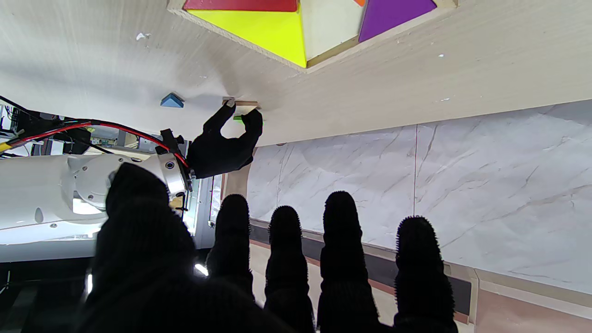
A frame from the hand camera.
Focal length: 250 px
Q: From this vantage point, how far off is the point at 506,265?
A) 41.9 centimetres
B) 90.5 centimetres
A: A
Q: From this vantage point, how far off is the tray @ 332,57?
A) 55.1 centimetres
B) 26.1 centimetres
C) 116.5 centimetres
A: B
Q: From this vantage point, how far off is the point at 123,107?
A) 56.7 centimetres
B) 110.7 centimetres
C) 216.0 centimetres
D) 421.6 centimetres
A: A
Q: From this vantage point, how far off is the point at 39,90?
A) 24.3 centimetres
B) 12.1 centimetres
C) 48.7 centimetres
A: C
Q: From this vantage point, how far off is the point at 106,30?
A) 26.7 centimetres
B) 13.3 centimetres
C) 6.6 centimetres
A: A
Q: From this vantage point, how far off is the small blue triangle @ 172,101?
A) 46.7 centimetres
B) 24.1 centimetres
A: A
